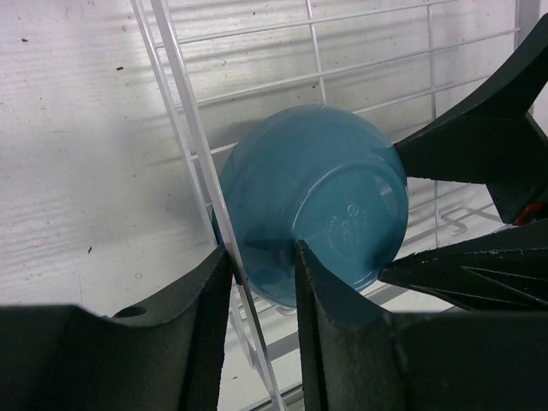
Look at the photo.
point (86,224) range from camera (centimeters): 19
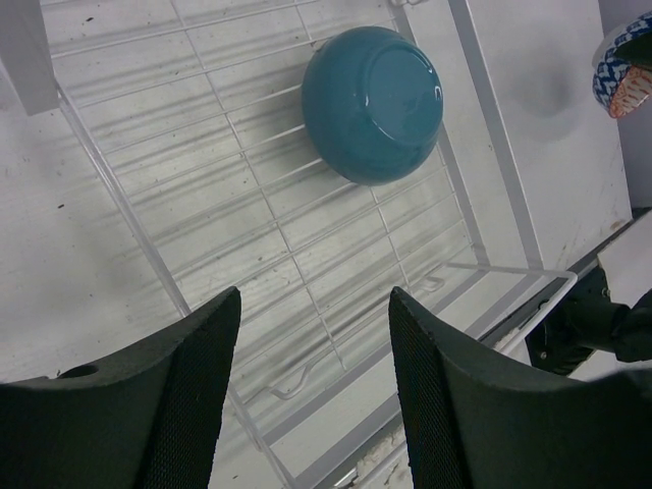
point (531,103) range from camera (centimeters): 49
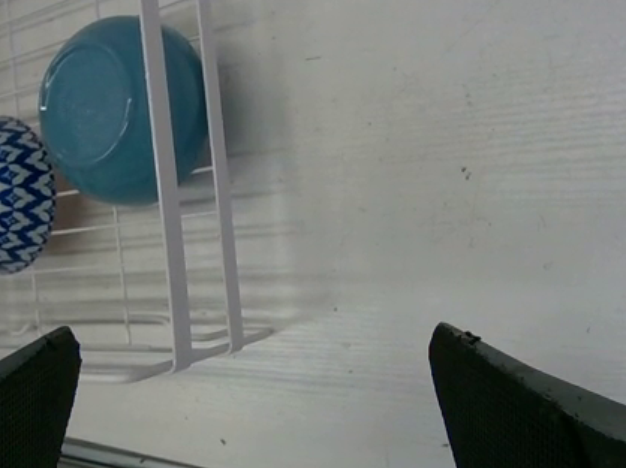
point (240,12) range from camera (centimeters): 38
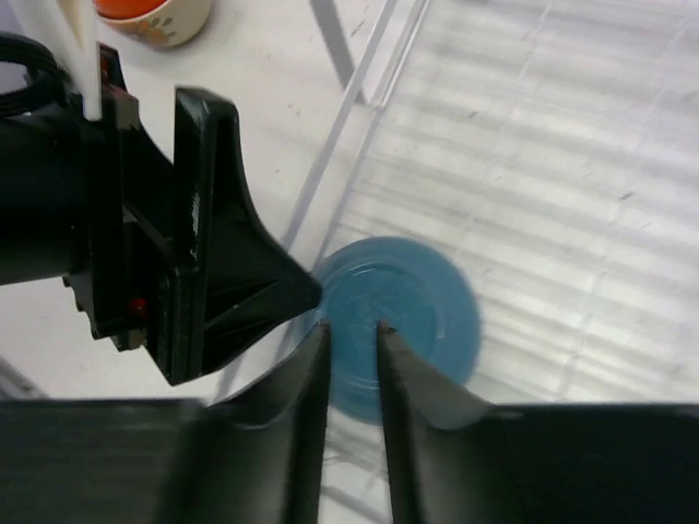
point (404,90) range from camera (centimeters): 35
